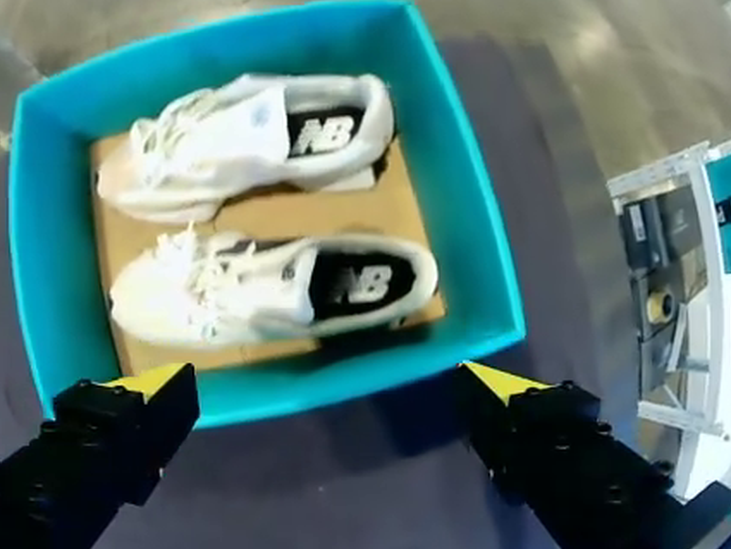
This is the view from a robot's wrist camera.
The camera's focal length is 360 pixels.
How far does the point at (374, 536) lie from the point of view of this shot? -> Approximately 36.4 cm.
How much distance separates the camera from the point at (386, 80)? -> Approximately 35.1 cm.
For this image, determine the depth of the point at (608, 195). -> Approximately 44.1 cm.
